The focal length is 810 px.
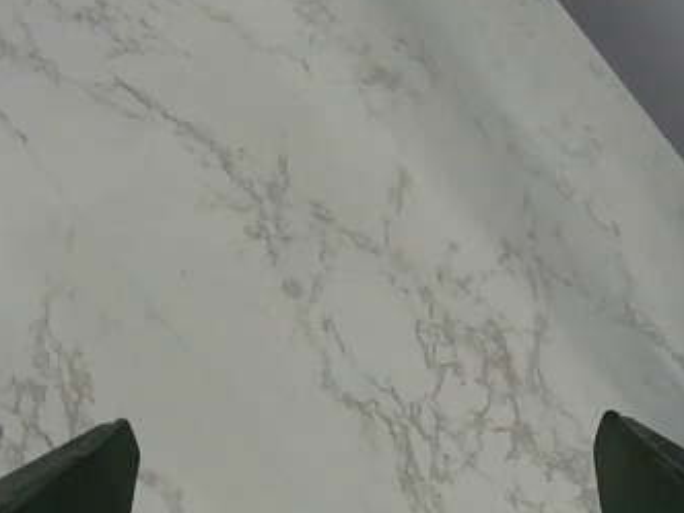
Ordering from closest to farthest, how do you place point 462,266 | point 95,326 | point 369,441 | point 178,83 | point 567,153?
point 95,326 → point 369,441 → point 178,83 → point 462,266 → point 567,153

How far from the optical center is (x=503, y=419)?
520 millimetres

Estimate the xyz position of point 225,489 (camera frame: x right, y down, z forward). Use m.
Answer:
(-0.061, 0.122, 0.417)

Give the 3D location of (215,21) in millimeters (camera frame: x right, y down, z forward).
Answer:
(-84, -156, 560)

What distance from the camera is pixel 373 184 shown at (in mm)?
560

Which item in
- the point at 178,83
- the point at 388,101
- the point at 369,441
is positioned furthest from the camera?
the point at 388,101

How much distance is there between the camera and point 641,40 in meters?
0.791

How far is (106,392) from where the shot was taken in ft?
1.352

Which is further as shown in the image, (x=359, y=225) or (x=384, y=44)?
(x=384, y=44)

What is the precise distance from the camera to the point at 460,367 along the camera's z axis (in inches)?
20.64

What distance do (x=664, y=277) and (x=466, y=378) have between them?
243mm

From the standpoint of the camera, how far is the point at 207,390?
43.7 centimetres

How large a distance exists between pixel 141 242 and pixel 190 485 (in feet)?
0.459

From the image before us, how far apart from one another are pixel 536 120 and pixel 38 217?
0.410 metres

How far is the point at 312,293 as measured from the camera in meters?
0.497

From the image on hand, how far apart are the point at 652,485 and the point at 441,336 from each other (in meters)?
0.413

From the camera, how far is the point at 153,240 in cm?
46.4

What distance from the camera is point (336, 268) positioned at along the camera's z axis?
51.4cm

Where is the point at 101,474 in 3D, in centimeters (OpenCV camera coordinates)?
(-3.9, 3.5, 12.9)

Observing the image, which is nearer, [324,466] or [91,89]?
[324,466]

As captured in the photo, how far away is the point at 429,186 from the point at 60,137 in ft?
0.821

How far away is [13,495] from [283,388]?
1.179 ft

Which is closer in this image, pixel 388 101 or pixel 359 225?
pixel 359 225
